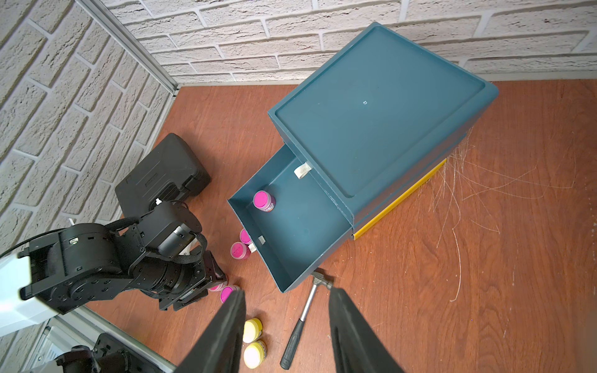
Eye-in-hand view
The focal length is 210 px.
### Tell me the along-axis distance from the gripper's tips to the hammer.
21.8 cm

